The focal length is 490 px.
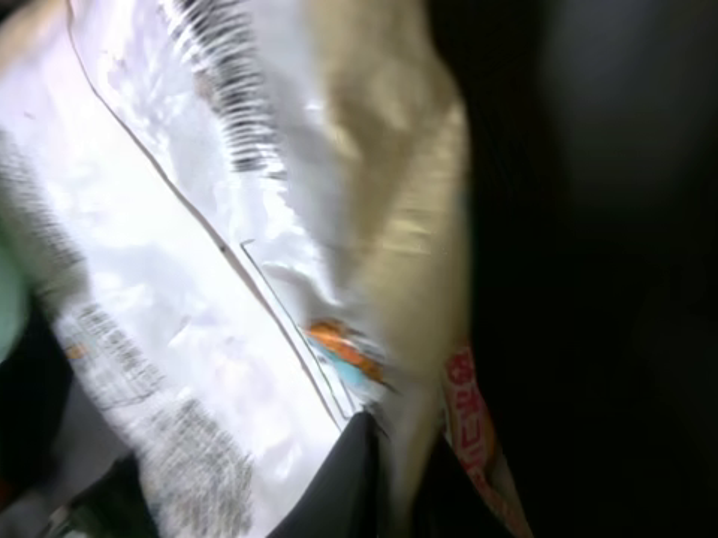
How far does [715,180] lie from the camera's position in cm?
10.5

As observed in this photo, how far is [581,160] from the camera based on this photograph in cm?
11.2

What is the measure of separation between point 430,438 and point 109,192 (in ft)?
0.329

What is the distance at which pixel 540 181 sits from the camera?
115 millimetres

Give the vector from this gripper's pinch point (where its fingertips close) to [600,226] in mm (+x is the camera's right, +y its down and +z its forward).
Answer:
(54, -44, 18)

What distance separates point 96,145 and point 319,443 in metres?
0.091

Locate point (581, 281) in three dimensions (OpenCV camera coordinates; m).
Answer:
(0.055, 0.003, 0.117)

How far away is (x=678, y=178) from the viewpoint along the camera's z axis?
10.7 cm

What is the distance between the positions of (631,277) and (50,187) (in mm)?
152

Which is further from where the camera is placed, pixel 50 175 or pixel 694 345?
pixel 50 175

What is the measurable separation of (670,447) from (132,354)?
0.468ft

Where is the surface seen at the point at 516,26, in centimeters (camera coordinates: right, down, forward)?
(3.7, -5.6, 11.0)

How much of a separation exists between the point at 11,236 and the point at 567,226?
0.152m

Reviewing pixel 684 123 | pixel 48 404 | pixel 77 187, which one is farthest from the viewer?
pixel 48 404

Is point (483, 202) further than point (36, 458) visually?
No

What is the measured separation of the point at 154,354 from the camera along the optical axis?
13.0 centimetres

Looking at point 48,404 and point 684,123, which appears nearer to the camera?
point 684,123

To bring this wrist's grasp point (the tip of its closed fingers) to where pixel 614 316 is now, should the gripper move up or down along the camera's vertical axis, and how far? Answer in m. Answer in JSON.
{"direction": "up", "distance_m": 0.022}

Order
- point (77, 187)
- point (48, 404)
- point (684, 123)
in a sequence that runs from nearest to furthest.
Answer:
point (684, 123), point (77, 187), point (48, 404)

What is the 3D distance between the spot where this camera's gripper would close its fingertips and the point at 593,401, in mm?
62

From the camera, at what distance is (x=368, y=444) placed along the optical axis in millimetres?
76

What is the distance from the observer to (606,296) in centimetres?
11.6

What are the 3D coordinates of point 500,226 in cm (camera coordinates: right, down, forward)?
(3.5, -1.1, 11.9)

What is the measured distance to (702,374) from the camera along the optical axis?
113 mm

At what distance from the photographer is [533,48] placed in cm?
11.0

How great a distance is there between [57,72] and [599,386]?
15.8 centimetres

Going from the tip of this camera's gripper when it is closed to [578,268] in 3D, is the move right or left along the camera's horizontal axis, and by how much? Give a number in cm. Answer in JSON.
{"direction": "right", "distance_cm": 4.9}
